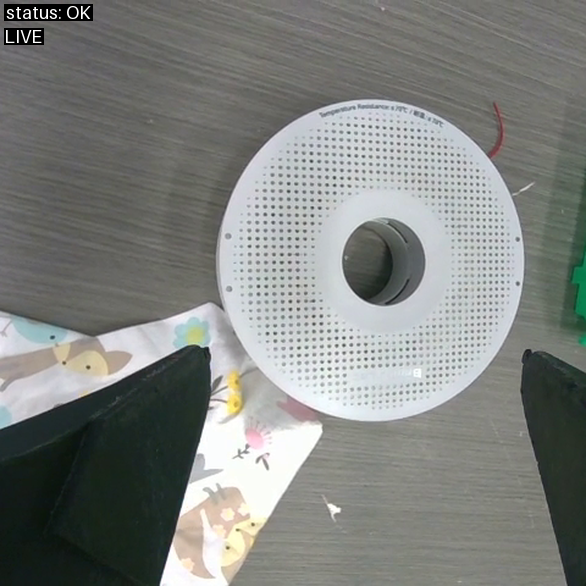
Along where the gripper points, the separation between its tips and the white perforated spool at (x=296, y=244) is 13.9 cm.
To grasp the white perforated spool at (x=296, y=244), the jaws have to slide left.
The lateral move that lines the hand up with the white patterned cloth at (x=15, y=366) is 21.7 cm left.
